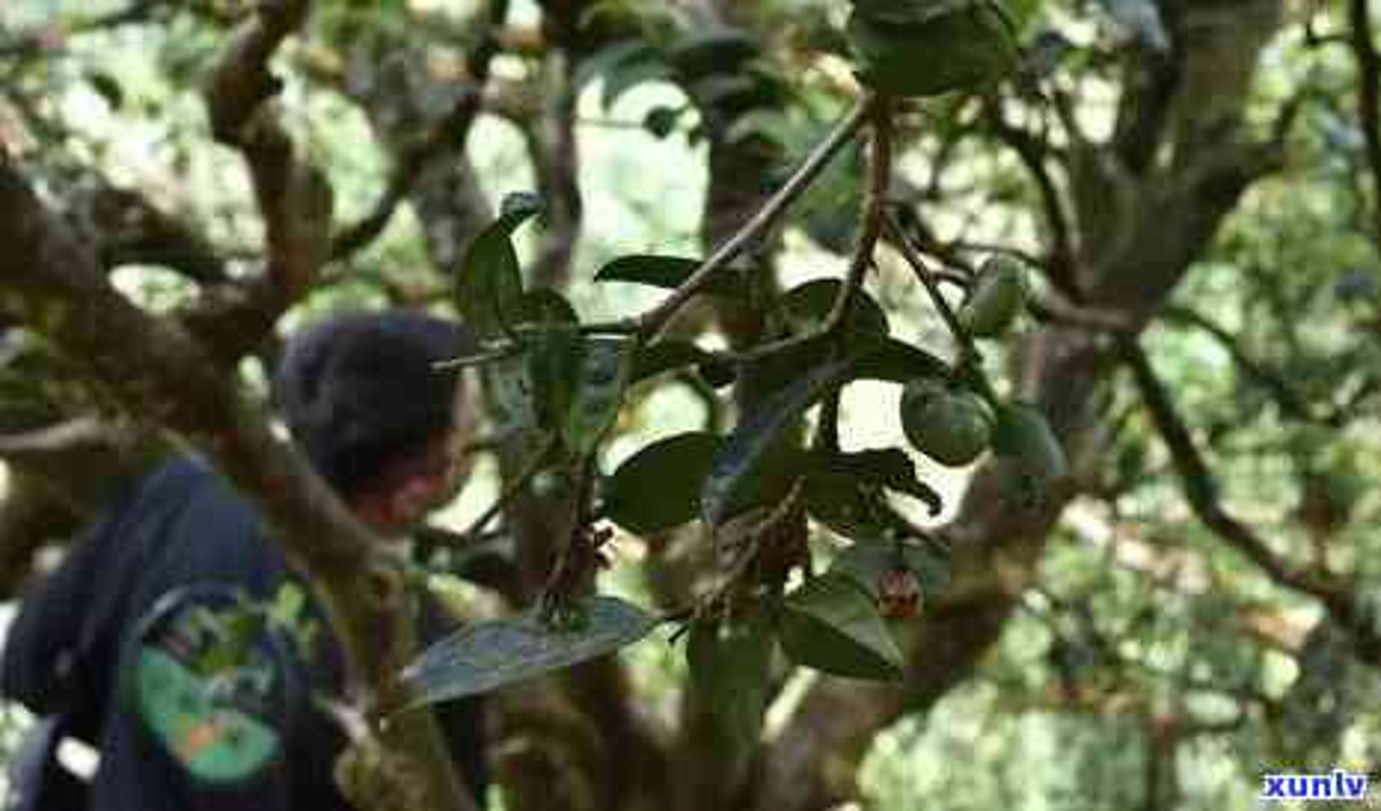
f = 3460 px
Okay, the embroidered shoulder patch versus the round green fruit @ (945, 423): which one's closer to the camera?
1: the embroidered shoulder patch
2: the round green fruit
-> 2
Okay, pixel (838, 655) versus pixel (441, 194): which one's closer to the camera?
1: pixel (838, 655)
2: pixel (441, 194)
-> 1
distance from camera to the thin twig @ (758, 221)?
1: 357.5 centimeters
2: 199.9 centimeters
3: 111.8 centimeters
-> 3
